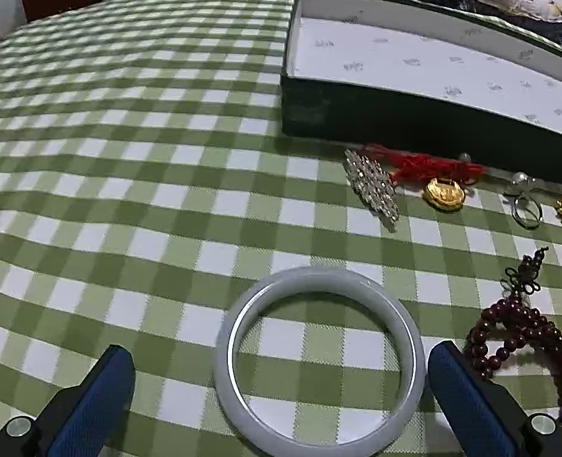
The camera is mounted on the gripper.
point (435,232) distance from viewpoint: 6 inches
point (68,346) depth value: 4 inches
estimated depth of point (314,203): 6 inches
farther from camera (point (33,132) vs point (472,263)): point (33,132)
estimated 3D distance, point (43,128) to point (101,422): 8 inches
